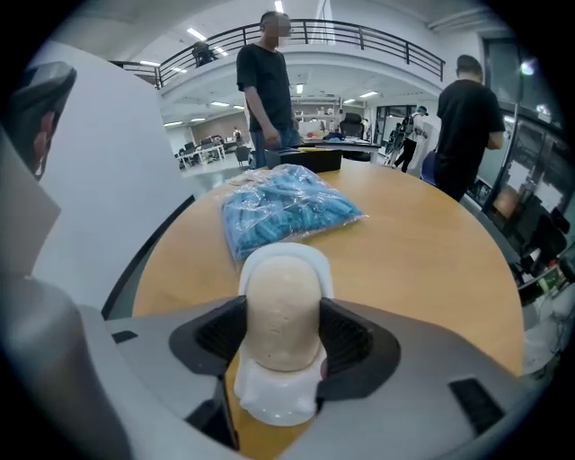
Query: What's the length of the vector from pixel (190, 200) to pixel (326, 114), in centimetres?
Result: 341.4 centimetres
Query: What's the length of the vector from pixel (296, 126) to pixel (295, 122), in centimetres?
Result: 2.9 centimetres
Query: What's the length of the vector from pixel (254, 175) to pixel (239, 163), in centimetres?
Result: 385.3 centimetres
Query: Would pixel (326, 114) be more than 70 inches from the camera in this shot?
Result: Yep
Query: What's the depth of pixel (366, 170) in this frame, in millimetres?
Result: 490 millimetres
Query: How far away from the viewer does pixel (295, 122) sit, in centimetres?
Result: 87.3 centimetres
